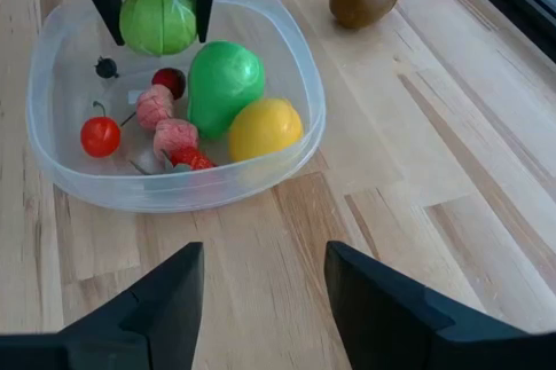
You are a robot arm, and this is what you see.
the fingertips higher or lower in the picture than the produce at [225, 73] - Lower
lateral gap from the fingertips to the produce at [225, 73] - Left by 1.7 cm
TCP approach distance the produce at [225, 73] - 14.2 cm
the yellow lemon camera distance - 21.4 cm
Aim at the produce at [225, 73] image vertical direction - Up
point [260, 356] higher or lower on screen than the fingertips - Lower
